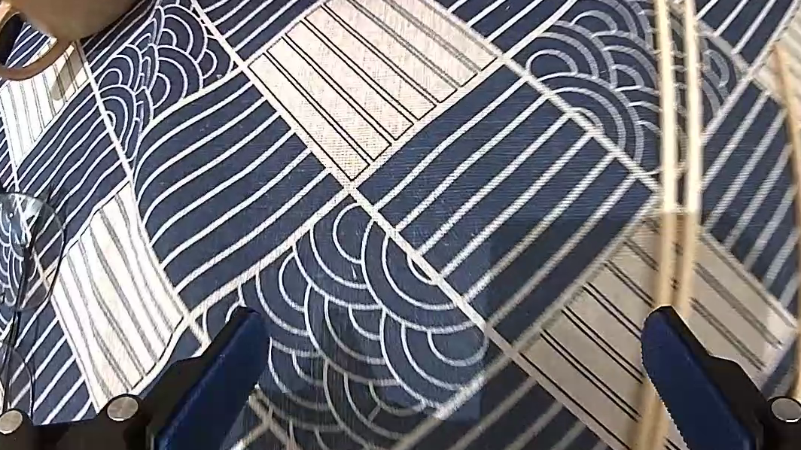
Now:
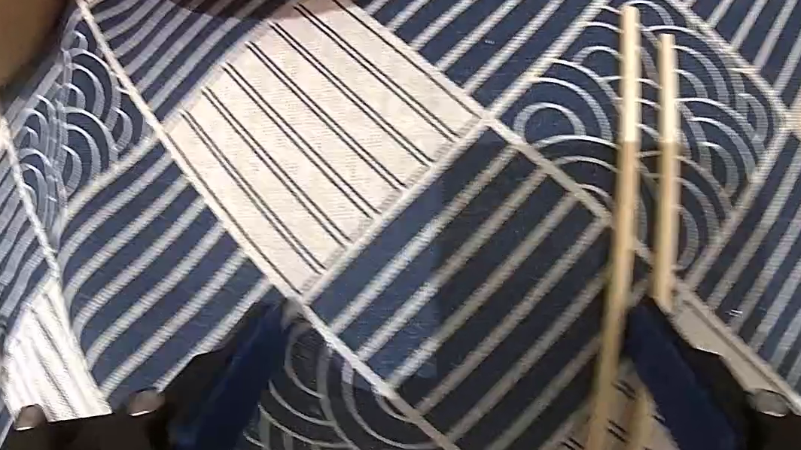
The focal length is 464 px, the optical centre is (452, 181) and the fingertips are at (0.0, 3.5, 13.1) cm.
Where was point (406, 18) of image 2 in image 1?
out of view
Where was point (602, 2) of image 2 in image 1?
out of view
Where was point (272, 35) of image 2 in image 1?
[340, 0]
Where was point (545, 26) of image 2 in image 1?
out of view
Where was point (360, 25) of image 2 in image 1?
out of view
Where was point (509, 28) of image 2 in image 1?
[522, 0]
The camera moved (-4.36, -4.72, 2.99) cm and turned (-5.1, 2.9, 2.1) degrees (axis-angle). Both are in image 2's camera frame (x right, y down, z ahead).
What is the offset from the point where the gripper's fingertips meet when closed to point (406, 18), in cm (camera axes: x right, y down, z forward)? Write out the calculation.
Match in image 1: out of view, so can't triangulate
Depth ≈ 13.7 cm
Right of the camera ≈ -1.4 cm
Down from the camera ≈ -5.1 cm
From the fingertips = (right, down, depth) - fingertips = (-1.4, -5.1, 13.7) - (0.0, 3.5, 13.1) = (-1.4, -8.6, 0.6) cm
Would the fingertips close on that exact spot? no
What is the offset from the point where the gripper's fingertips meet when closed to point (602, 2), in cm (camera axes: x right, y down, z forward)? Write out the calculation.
Match in image 1: out of view, so can't triangulate
Depth ≈ 13.8 cm
Right of the camera ≈ 4.9 cm
Down from the camera ≈ -5.9 cm
From the fingertips = (right, down, depth) - fingertips = (4.9, -5.9, 13.8) - (0.0, 3.5, 13.1) = (4.9, -9.4, 0.7) cm
Would the fingertips close on that exact spot? no
